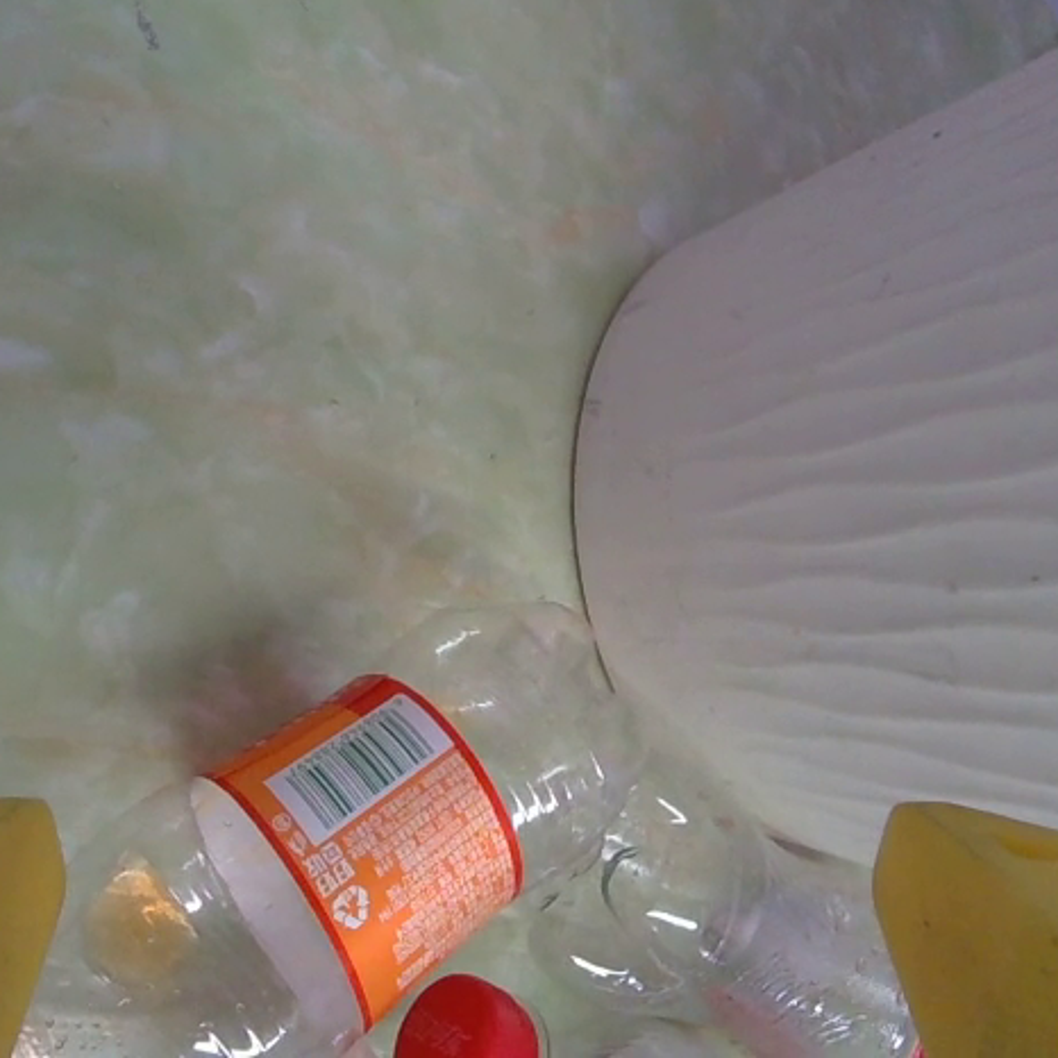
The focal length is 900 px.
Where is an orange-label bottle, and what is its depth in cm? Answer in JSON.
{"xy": [373, 798], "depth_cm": 16.2}
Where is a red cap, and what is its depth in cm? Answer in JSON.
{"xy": [464, 1018], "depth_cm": 19.1}
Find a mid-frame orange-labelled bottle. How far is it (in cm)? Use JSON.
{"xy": [253, 916], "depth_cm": 15.3}
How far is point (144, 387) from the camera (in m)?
0.198
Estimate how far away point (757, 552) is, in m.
0.211
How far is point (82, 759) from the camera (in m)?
0.184
